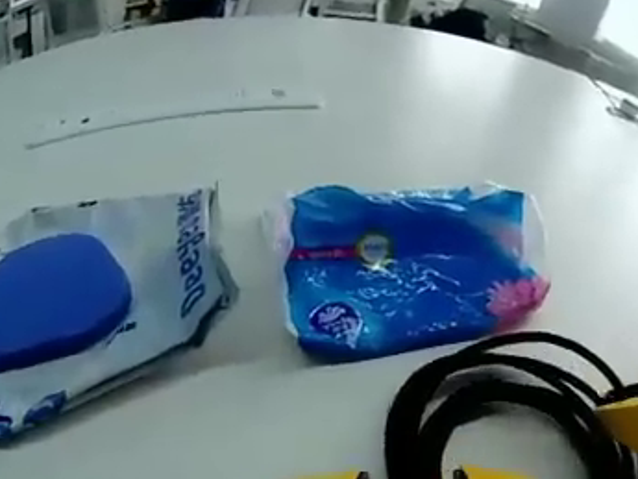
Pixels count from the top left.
Input: i need the depth for the blue tissue pack at (407,265)
A rough figure will do.
Output: ~187 mm.
Input: So how far away from us is pixel (381,174) in this picture? A rough figure will do.
Output: ~271 mm.
Input: Now determine: pixel (220,368) or the worktop at (324,143), which is farther from the camera?
Output: The worktop at (324,143).
